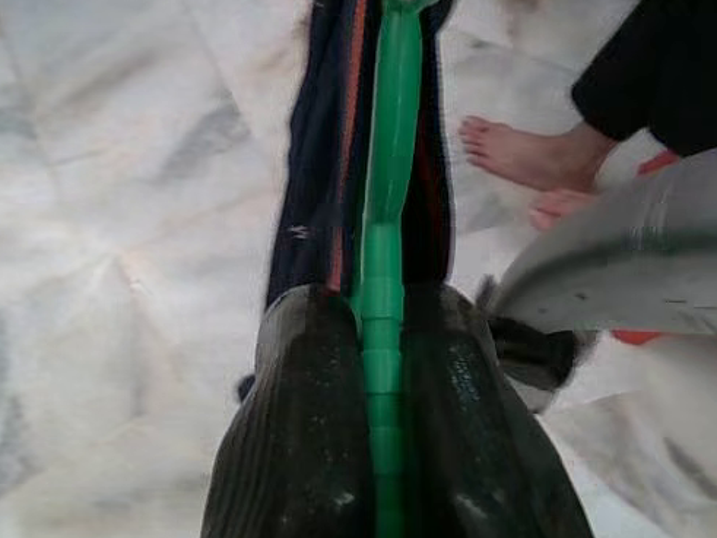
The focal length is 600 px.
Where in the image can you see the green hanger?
(393, 184)

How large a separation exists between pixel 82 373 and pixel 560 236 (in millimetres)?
657

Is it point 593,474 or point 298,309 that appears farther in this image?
point 593,474

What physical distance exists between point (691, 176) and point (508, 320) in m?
0.17

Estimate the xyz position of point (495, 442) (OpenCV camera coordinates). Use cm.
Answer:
(1.4, 1.8, 6.1)

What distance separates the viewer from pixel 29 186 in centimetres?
87.8

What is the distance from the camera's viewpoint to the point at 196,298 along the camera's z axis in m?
0.84

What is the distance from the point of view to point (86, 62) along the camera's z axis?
976mm

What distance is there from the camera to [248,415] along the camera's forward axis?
6.5 cm

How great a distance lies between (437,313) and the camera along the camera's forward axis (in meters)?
0.08

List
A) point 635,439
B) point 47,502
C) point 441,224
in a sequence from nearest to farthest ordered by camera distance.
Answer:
point 441,224
point 47,502
point 635,439

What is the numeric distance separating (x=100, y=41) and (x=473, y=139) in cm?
66.5

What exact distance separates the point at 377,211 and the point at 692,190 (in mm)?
290

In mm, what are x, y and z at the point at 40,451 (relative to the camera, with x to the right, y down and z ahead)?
(-411, 236, 734)

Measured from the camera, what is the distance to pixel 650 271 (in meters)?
0.33

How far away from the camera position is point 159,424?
765 mm

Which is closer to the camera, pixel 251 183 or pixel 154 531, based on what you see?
pixel 154 531

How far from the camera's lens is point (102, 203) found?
88.3cm
